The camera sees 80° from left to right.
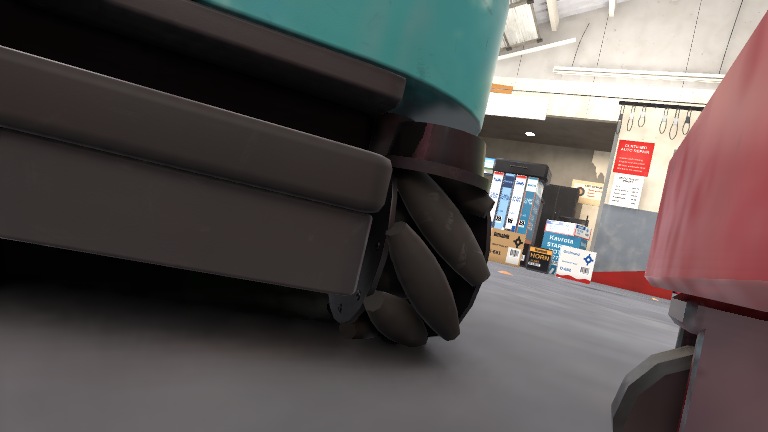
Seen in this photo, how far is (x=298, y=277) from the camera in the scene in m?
0.209

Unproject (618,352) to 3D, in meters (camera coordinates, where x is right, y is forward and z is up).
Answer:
(0.230, 0.448, -0.134)

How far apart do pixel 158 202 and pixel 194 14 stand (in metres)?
0.078

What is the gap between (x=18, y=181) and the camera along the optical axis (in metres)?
0.172

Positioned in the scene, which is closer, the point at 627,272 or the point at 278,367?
the point at 278,367

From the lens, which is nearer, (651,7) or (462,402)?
(462,402)

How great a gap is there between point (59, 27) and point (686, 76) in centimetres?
813.2

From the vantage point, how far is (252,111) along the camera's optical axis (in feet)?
0.765

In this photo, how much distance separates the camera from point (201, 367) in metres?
0.178

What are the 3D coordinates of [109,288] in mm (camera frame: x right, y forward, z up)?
(-156, 259, -41)

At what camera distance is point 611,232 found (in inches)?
273.21

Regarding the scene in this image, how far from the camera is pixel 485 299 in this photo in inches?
25.48

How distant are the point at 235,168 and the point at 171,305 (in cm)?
11.0

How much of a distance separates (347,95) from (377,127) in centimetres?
3.2

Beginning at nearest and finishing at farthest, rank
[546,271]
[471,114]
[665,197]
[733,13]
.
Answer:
[665,197]
[471,114]
[546,271]
[733,13]

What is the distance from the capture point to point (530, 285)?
4.103 ft

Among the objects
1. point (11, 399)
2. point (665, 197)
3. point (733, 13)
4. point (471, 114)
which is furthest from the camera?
point (733, 13)

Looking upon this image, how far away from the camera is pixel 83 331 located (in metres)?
0.187

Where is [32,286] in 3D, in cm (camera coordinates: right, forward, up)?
(-17.8, 23.1, -3.6)

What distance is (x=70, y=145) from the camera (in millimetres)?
177

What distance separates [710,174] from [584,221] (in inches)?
274.29

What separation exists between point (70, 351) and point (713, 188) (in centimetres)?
19.9

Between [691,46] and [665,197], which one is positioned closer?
[665,197]
